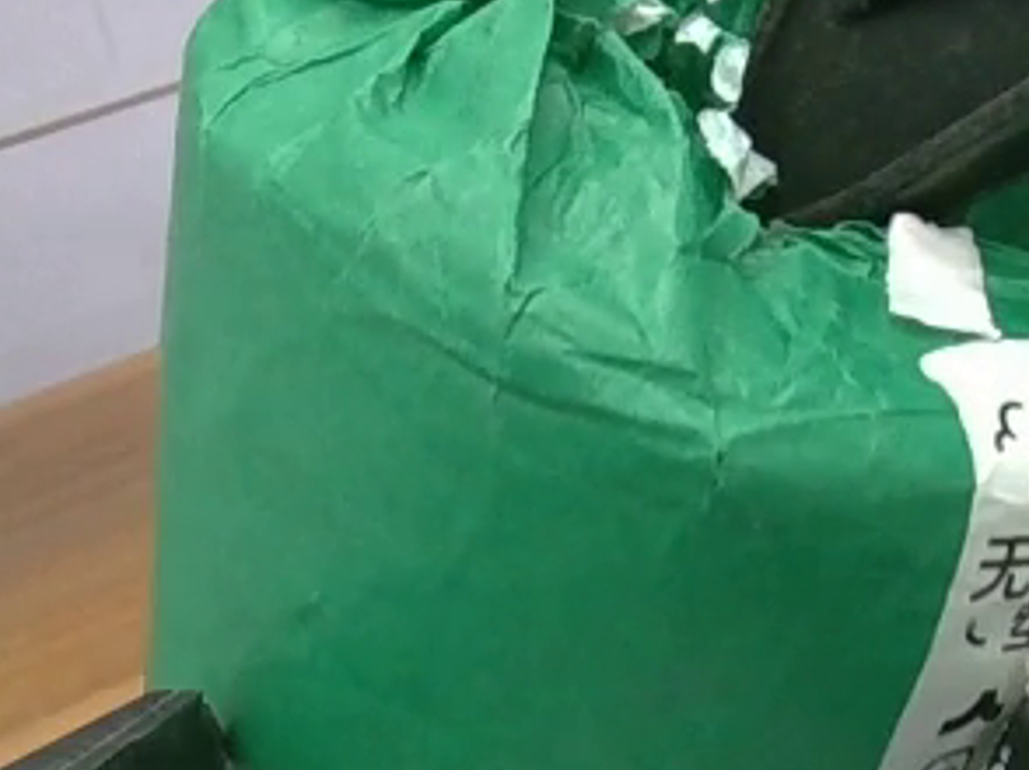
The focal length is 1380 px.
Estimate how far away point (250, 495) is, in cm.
12.8
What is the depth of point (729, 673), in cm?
11.9
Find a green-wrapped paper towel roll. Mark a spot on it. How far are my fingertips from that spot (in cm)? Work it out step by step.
Where the fingertips would meet: at (594, 739), depth ≈ 14.9 cm
Green-wrapped paper towel roll: at (631, 540), depth ≈ 11.1 cm
Ahead = object depth - fingertip depth = 11.1 - 14.9 = -3.8 cm
Right of the fingertips ≈ 0.5 cm
Down from the fingertips ≈ -2.1 cm
Straight-line distance = √(ahead² + right² + down²) = √((-3.8)² + 0.5² + (-2.1)²) = 4.4 cm
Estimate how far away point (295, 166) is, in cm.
11.7
